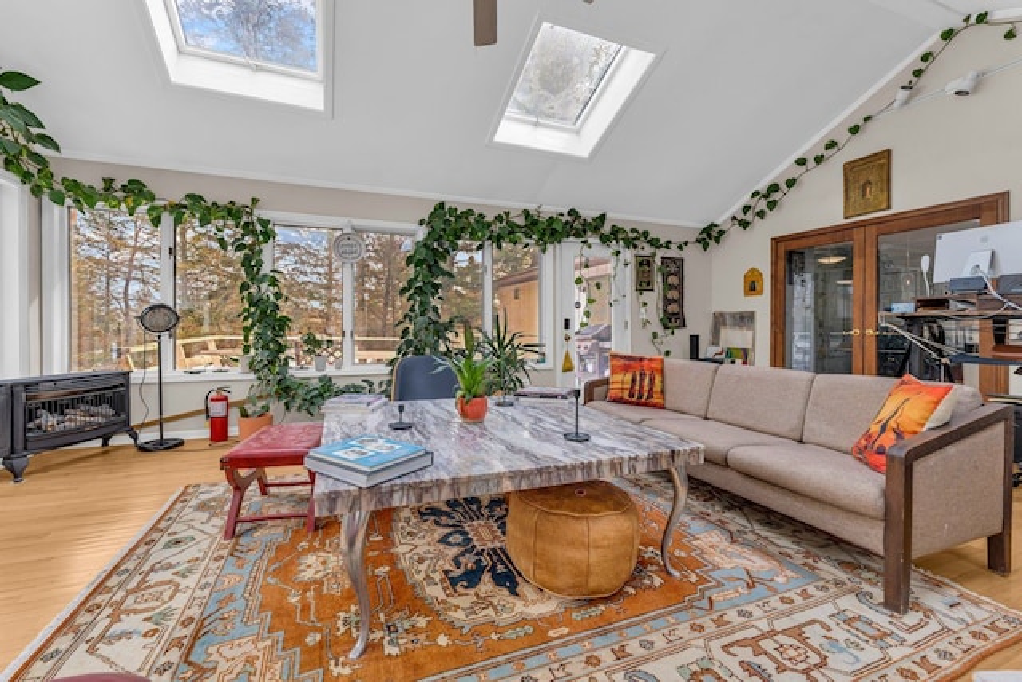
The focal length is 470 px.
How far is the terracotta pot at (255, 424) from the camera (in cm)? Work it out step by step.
Endpoints: (238, 433), (272, 414)
Actual span ≈ 34.0 cm
Span in pixels = √((272 - 238)² + (433 - 414)²) = 39 px
Depth = focal length · actual span / span in pixels = 470 · 34.0 / 39 = 409.7 cm
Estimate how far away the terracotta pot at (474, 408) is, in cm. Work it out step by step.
Endpoints: (456, 409), (488, 409)
Actual span ≈ 14.9 cm
Span in pixels = 488 - 456 = 32 px
Depth = focal length · actual span / span in pixels = 470 · 14.9 / 32 = 218.8 cm
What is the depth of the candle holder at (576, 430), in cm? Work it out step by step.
Endpoints: (572, 390), (583, 443)
Actual span ≈ 22.4 cm
Span in pixels = √((583 - 572)² + (443 - 390)²) = 54 px
Depth = focal length · actual span / span in pixels = 470 · 22.4 / 54 = 195.0 cm
